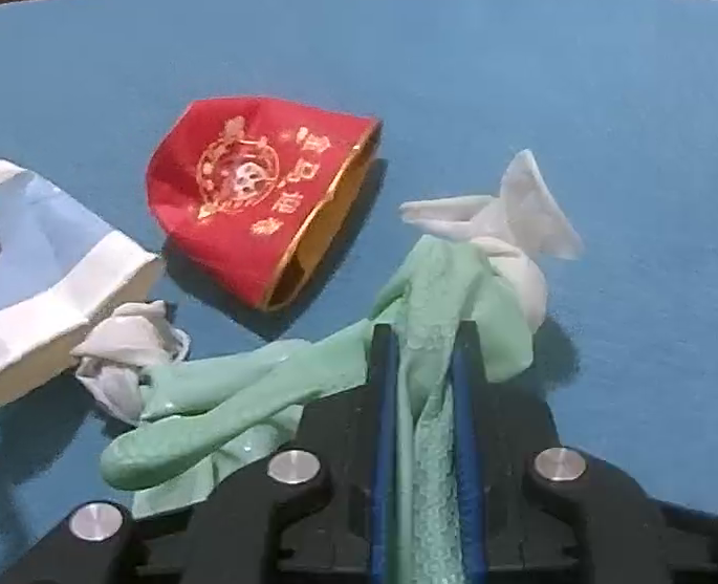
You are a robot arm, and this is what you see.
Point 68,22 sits fifty-one centimetres from the camera.
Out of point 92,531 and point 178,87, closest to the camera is point 92,531.
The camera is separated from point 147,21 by forty-six centimetres.
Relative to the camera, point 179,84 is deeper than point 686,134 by twelve centimetres.
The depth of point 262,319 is twenty-four centimetres.
